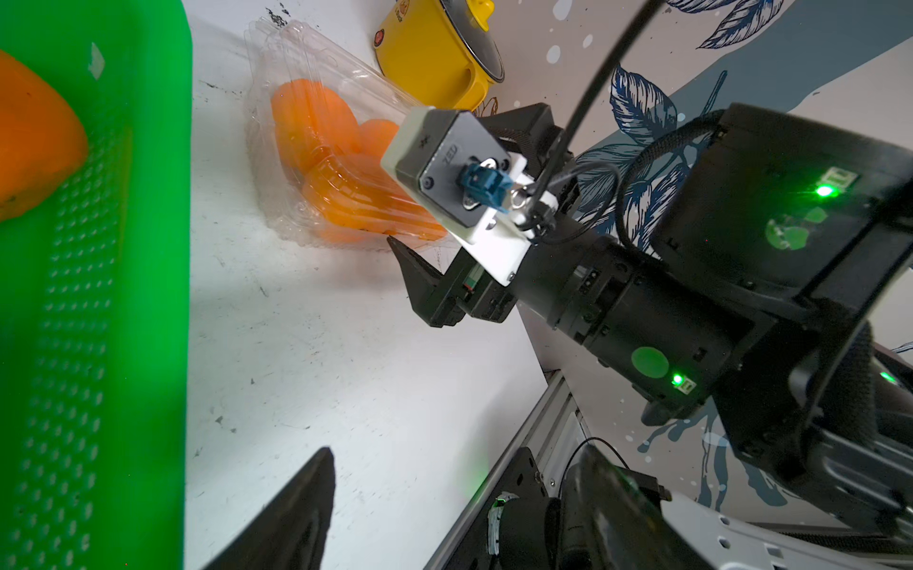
If the robot picked up the orange at [312, 115] and carried it over to the green tray at [96, 252], would it move up or down in the image?
down

To reach the orange at [312, 115], does the green tray at [96, 252] need to go left or right, judging by the image?
right

Is the green tray at [96, 252] positioned nearer to the camera than the orange at [312, 115], or farther away from it? Answer with closer or farther.
closer

